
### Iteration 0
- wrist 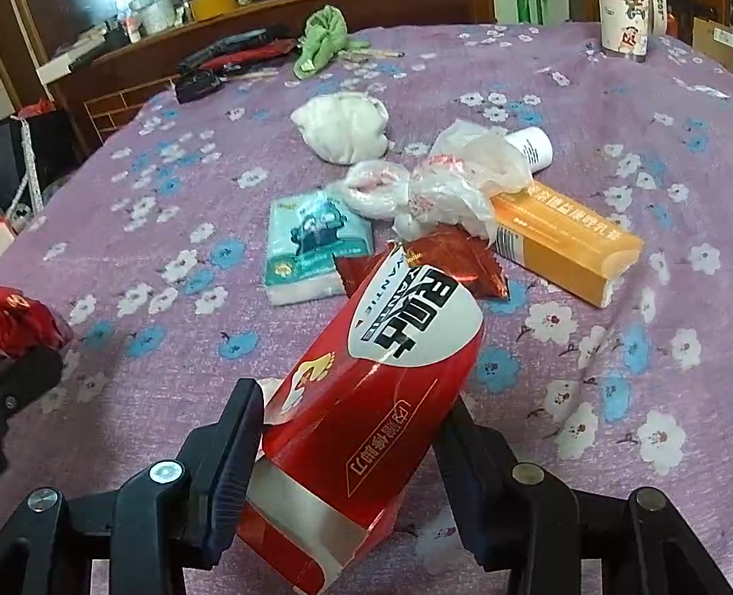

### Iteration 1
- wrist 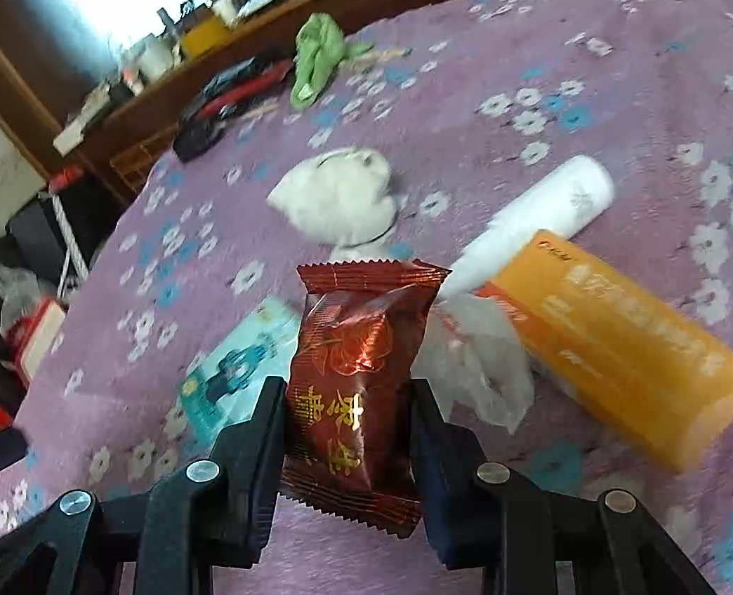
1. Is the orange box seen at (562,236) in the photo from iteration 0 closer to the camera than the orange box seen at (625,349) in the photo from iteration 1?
No.
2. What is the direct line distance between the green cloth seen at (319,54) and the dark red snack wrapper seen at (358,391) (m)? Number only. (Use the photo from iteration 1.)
0.482
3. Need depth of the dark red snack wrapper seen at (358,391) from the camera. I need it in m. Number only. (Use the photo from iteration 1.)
0.100
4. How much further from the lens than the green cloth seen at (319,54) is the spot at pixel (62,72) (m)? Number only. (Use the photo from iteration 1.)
0.513
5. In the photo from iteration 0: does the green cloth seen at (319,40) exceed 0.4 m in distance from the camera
Yes.
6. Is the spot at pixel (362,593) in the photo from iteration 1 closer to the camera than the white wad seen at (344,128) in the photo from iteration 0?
Yes.
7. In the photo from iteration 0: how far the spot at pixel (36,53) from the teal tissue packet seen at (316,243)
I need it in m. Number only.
1.380
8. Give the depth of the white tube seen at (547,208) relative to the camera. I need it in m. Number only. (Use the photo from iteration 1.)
0.178
